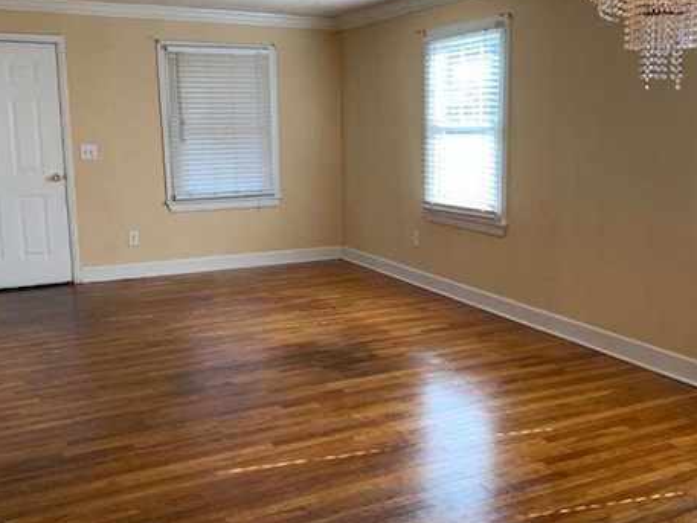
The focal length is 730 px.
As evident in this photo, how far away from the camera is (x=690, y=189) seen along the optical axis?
142 inches

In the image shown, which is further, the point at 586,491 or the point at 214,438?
the point at 214,438

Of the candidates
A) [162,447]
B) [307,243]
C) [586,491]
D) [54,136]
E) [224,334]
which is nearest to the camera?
[586,491]

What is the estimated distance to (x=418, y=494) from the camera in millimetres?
2633

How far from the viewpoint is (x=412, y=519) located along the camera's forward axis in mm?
2467

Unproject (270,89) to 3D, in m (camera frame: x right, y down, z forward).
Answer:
(-0.73, -1.62, 6.86)

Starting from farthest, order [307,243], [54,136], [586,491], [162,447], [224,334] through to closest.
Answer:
[307,243]
[54,136]
[224,334]
[162,447]
[586,491]

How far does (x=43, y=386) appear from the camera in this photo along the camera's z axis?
3.84 meters

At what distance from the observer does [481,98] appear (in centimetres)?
512

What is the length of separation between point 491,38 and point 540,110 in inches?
27.9

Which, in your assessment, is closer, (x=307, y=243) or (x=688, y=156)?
(x=688, y=156)

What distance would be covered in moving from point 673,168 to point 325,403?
214cm

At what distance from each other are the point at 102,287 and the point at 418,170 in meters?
2.81

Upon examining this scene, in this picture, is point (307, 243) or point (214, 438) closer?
point (214, 438)

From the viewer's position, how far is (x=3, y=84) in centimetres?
590

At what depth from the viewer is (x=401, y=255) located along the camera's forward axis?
6379mm

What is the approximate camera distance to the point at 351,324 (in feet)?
16.2

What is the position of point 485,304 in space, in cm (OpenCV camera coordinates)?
(100, 31, 528)

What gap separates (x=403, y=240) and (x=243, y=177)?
1.70m

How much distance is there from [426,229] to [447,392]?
2.52 metres

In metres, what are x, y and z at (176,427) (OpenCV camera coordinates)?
(-0.76, 0.74, 3.29)

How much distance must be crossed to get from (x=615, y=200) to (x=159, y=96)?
4095 mm

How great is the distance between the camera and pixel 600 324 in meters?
4.27
